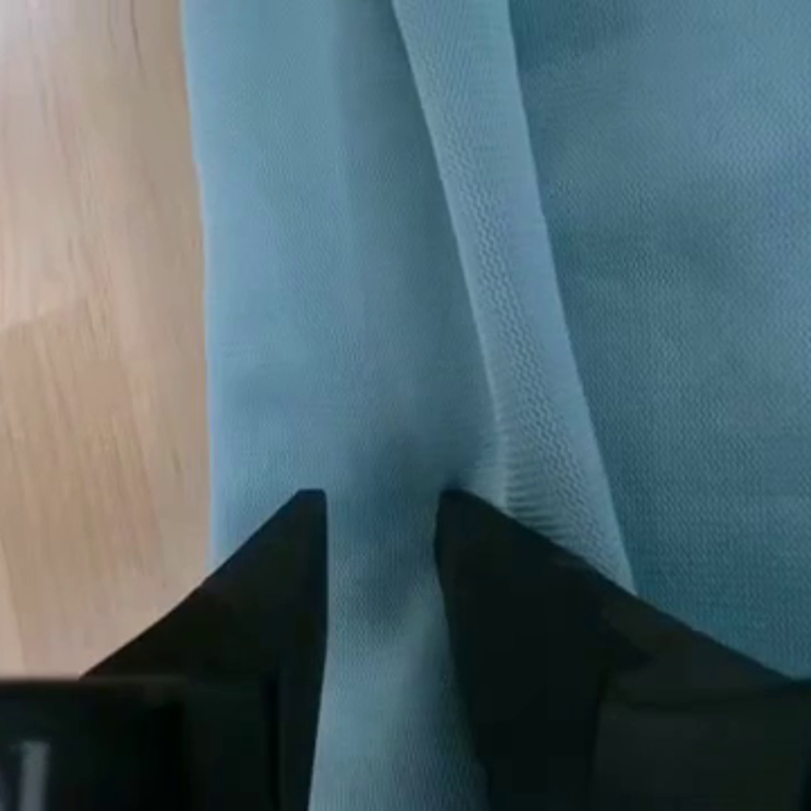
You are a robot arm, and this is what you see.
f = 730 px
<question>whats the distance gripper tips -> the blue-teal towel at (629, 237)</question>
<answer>around 2.1 in</answer>
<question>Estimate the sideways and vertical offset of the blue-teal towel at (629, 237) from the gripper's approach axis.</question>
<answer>1.2 in right, then 1.7 in up</answer>
